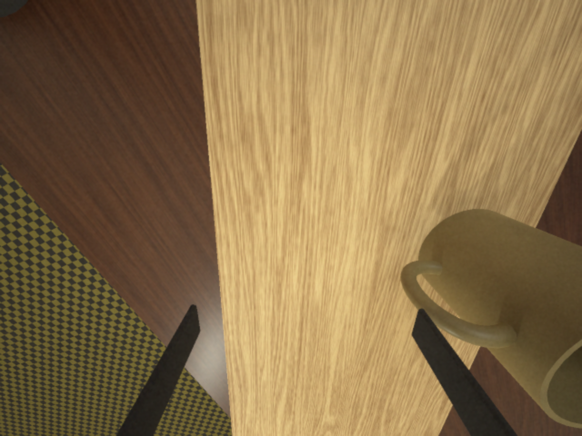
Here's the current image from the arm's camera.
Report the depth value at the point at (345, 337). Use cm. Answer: approximately 22.9 centimeters
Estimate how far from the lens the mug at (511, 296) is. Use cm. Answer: approximately 11.8 centimeters
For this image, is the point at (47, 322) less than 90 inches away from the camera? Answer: yes
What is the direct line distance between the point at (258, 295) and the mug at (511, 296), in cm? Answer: approximately 17.2 centimeters
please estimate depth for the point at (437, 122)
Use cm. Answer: approximately 15.8 centimeters
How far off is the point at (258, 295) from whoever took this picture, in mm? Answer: approximately 210 millimeters
